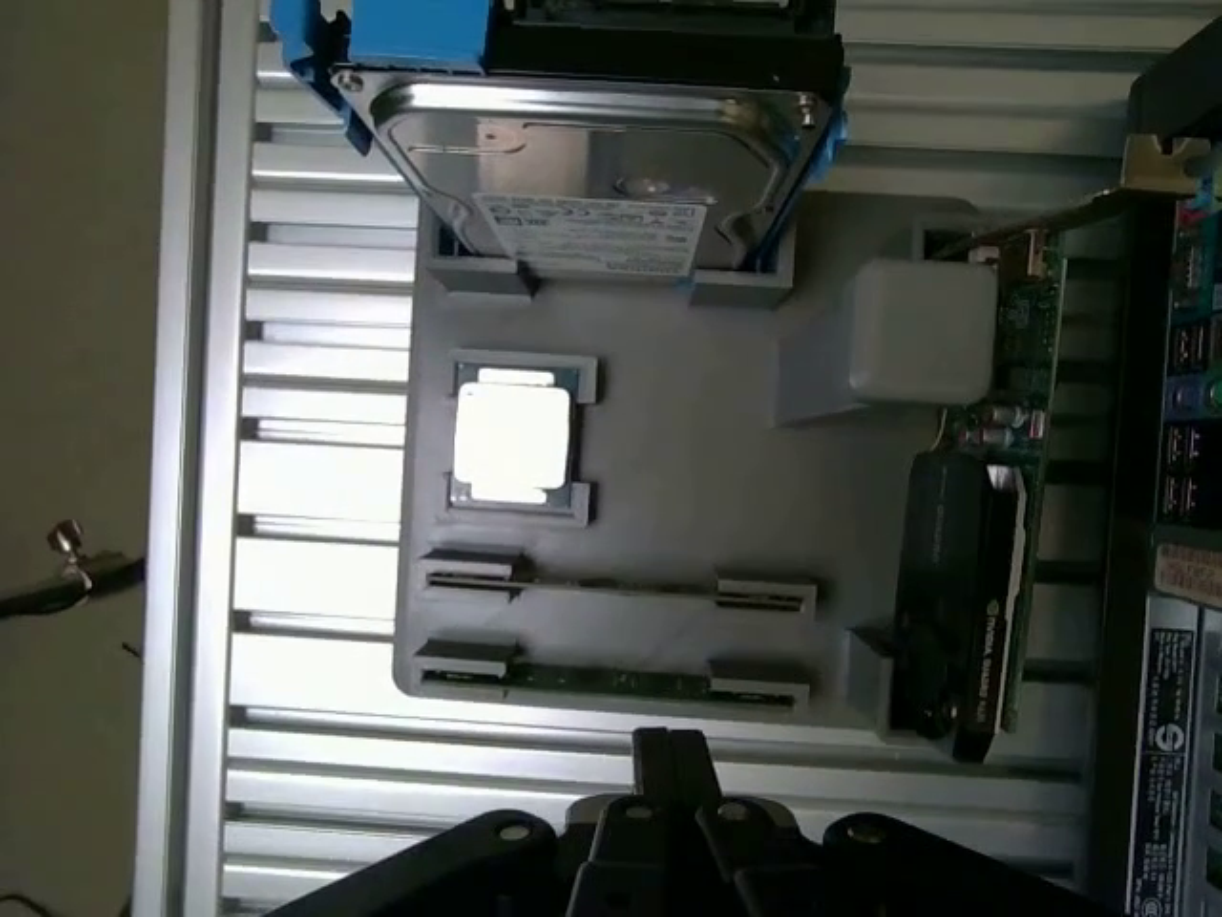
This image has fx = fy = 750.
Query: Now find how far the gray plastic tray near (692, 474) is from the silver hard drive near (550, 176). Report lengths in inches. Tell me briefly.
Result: I'd say 5.5 inches.
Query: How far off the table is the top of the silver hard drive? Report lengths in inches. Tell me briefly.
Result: Its top is 6.1 inches up.
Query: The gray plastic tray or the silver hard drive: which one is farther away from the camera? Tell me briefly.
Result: I think the gray plastic tray.
